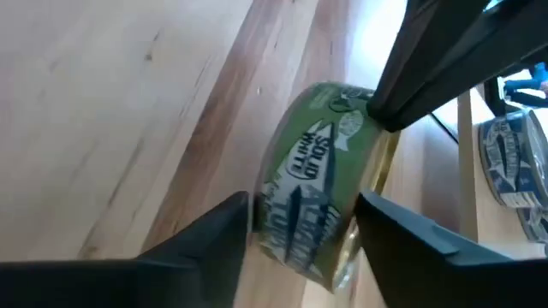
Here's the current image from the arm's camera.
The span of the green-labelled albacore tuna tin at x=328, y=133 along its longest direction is 68 mm.
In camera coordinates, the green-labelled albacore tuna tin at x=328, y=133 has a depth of 89 mm.
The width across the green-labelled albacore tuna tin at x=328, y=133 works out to 34 mm.
